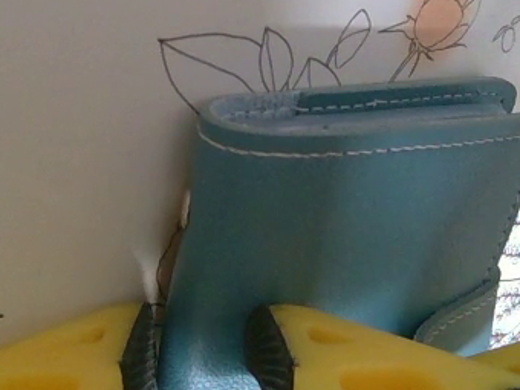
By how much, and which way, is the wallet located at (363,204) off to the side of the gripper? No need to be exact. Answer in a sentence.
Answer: The left/right displacement of the wallet located at (363,204) relative to the tool tip is 0.02m right.
